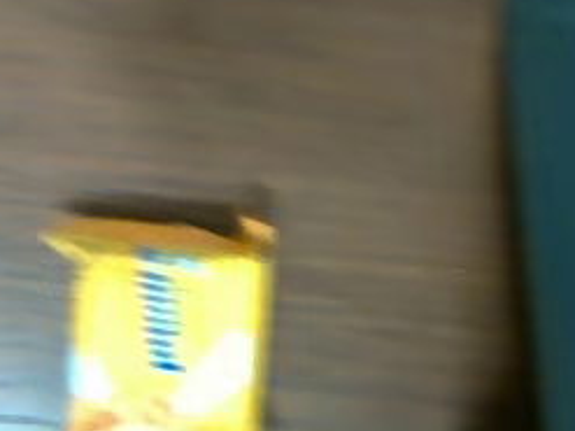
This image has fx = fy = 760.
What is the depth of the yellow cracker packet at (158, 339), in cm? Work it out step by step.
Actual size: about 5.2 cm
Opposite edges: (72, 335), (265, 345)
Size in pixels = sqrt((265 - 72)^2 + (345 - 335)^2) = 193 px
Distance = focal length * actual size / size in pixels = 760 * 5.2 / 193 = 20.5 cm
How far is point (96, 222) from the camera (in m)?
0.219
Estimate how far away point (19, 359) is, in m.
0.223
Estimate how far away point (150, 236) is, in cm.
21.1
